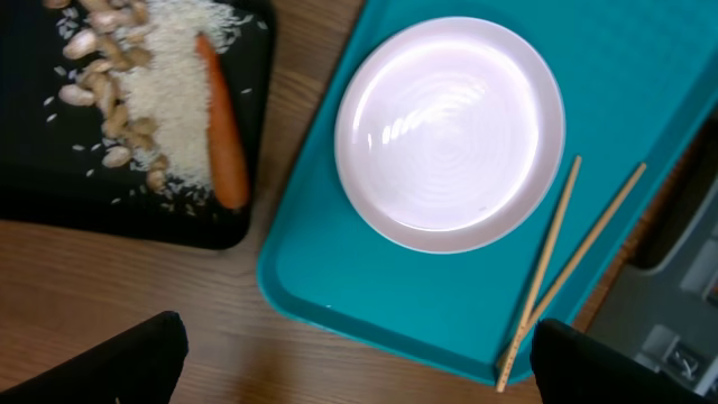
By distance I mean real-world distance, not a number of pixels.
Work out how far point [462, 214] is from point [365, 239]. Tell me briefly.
8.9 cm or so.
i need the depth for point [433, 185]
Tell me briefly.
Looks like 31.3 cm.
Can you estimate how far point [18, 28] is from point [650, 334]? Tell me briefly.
My estimate is 56.2 cm.
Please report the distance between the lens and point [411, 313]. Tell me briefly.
I'd estimate 35.1 cm.
